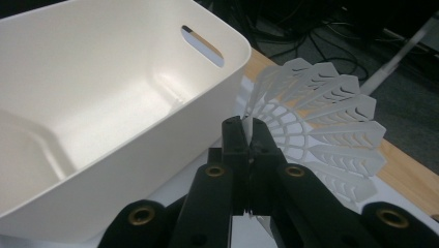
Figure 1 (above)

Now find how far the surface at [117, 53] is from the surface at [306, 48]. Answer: 148.2 centimeters
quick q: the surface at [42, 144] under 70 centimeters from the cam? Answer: yes
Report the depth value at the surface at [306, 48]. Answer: 153.0 centimeters
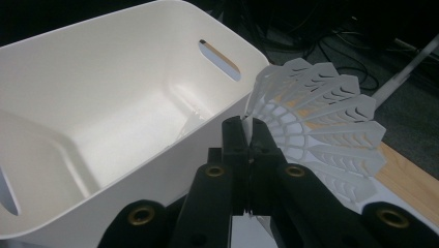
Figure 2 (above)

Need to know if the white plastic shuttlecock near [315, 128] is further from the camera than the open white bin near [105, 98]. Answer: no
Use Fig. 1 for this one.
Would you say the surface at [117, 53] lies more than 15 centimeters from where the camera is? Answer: yes
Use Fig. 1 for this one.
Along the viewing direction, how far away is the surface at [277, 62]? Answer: 141.7 centimeters
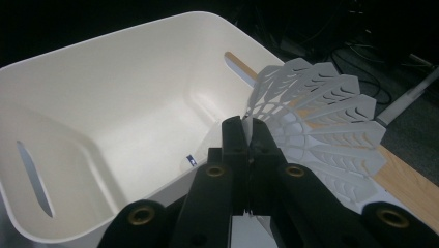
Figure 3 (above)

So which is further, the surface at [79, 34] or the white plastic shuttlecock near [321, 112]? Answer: the surface at [79, 34]
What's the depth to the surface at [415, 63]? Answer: 156.6 centimeters
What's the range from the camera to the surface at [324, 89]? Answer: 14.8 centimeters
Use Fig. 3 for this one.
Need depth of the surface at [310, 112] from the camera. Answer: 16.1 centimeters
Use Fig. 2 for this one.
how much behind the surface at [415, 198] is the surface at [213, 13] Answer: 102.1 centimeters
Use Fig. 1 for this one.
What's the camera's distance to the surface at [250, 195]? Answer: 7.8 centimeters
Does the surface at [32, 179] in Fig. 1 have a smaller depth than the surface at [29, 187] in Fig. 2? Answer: no
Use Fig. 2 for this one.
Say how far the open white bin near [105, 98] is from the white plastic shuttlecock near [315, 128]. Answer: 28.4 centimeters
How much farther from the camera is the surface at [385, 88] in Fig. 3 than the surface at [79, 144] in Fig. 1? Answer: 114.6 centimeters
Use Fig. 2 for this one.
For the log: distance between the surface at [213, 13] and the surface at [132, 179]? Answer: 139.4 centimeters
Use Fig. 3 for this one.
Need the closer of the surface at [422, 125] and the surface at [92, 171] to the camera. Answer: the surface at [92, 171]
